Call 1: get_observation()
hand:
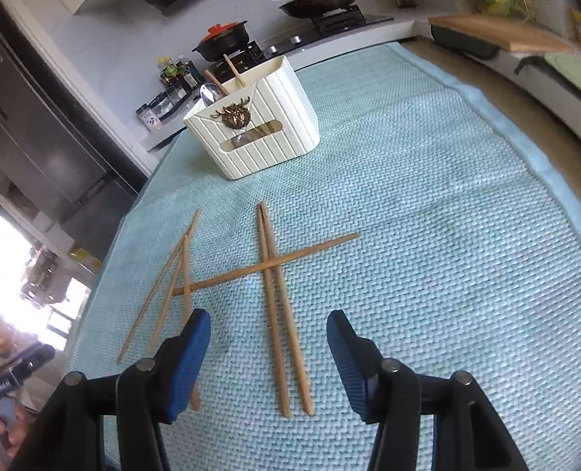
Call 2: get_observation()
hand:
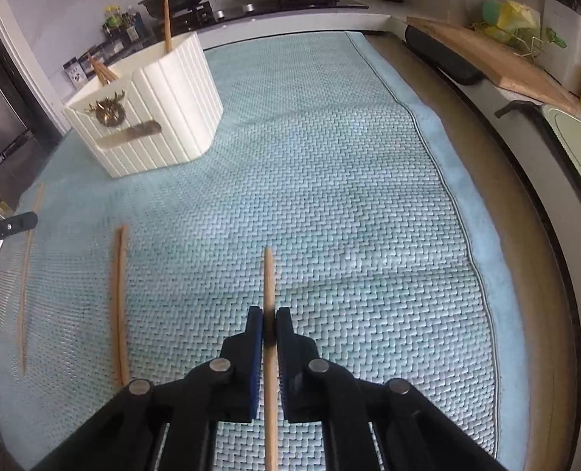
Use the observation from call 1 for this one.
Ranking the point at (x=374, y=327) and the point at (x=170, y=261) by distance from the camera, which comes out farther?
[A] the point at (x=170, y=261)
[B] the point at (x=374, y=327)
[A] the point at (x=170, y=261)
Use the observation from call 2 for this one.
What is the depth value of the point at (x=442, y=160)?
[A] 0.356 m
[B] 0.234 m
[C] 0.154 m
[B] 0.234 m
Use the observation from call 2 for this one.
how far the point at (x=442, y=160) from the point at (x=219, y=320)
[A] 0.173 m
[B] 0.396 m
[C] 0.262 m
[C] 0.262 m
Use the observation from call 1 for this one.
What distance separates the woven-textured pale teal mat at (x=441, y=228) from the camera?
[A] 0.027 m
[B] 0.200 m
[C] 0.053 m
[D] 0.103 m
[B] 0.200 m
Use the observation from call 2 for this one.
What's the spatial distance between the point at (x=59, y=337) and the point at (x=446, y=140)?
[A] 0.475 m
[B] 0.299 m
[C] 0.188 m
[A] 0.475 m
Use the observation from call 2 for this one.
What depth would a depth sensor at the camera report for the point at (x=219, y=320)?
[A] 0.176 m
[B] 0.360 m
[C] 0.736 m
[A] 0.176 m
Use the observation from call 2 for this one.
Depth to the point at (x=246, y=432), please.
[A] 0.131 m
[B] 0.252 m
[A] 0.131 m
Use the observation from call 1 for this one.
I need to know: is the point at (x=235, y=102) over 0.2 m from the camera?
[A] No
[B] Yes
[B] Yes
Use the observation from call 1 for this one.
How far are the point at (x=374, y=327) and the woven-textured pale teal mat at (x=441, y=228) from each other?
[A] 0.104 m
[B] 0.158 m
[A] 0.104 m
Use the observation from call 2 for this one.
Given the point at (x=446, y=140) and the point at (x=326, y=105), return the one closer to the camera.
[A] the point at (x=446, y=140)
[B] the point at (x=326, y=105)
[A] the point at (x=446, y=140)
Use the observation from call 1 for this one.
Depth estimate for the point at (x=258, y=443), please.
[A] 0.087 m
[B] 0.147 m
[B] 0.147 m
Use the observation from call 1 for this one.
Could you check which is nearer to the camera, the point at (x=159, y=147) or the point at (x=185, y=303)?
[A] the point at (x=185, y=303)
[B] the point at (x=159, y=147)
[A] the point at (x=185, y=303)
